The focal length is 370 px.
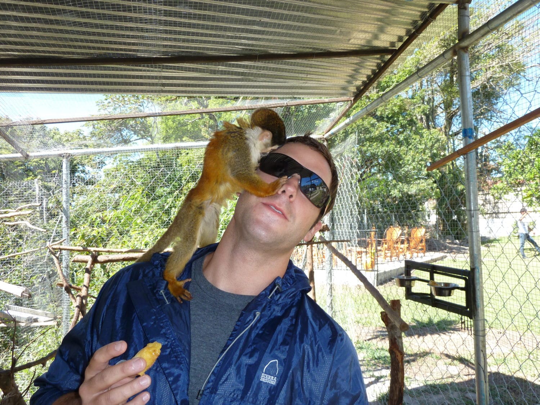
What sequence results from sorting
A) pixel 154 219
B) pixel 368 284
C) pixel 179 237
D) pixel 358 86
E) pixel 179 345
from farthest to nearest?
pixel 154 219
pixel 358 86
pixel 368 284
pixel 179 237
pixel 179 345

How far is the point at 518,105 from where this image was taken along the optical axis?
189 centimetres

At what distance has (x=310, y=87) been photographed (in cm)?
365

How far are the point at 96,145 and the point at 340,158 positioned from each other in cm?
278

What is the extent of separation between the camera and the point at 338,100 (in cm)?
370

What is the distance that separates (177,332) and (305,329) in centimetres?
43

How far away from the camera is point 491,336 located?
10.9 ft

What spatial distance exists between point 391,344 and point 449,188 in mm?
1314

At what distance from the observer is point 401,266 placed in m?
3.71

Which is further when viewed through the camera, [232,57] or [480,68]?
[232,57]

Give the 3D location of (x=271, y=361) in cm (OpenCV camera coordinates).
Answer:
(1, 51, 117)

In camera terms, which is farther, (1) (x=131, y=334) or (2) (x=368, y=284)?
(2) (x=368, y=284)

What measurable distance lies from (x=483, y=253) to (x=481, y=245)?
5cm

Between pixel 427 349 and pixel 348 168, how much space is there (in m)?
2.31

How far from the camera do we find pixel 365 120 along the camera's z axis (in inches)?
187

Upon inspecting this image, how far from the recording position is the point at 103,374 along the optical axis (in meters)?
0.87

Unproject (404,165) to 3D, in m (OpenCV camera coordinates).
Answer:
(1.51, -0.42, 4.14)

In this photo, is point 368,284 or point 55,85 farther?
point 55,85

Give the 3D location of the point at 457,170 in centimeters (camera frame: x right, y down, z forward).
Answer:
(132, -23, 259)

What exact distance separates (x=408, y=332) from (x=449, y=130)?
2.45 meters

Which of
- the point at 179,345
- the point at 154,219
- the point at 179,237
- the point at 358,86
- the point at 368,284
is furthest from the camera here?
the point at 154,219

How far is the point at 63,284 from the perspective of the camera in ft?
12.1

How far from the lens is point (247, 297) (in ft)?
4.59
